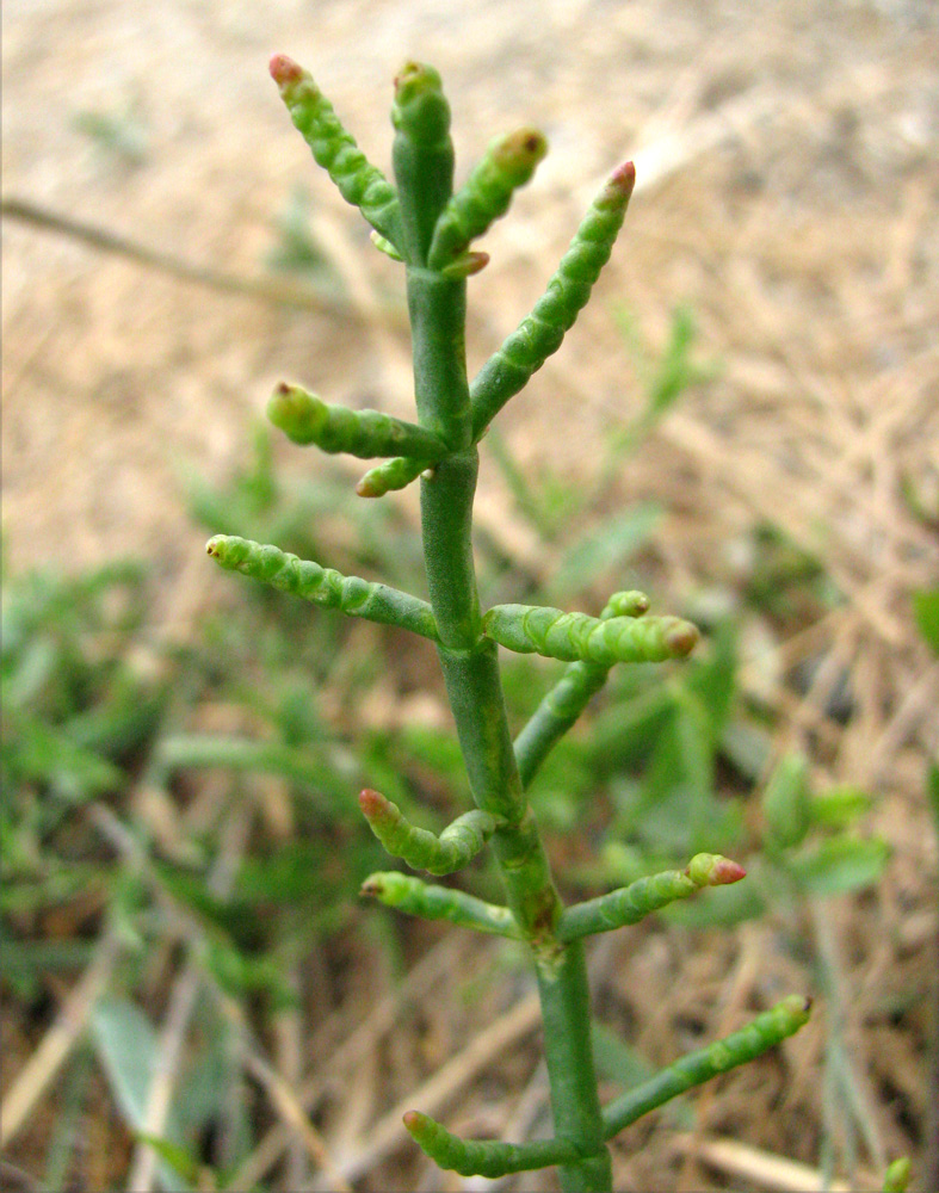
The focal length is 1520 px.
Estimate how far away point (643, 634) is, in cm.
14.3
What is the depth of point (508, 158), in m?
0.134
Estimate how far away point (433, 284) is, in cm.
15.1
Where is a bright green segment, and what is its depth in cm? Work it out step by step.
Location: (554, 303)
Edges: (473, 437), (635, 174)
Apparent size = √((635 - 473)² + (437 - 174)²) = 309 px
Real size ≈ 3.2 cm
Distance from the camera = focal length × real size / apparent size = 1520 × 3.2 / 309 = 15.7 cm
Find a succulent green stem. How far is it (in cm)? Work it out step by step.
Location: (322, 585)
Edges: (205, 544), (434, 625)
Apparent size = √((434 - 205)² + (625 - 544)²) = 243 px
Real size ≈ 2.6 cm
Distance from the camera = focal length × real size / apparent size = 1520 × 2.6 / 243 = 16.3 cm
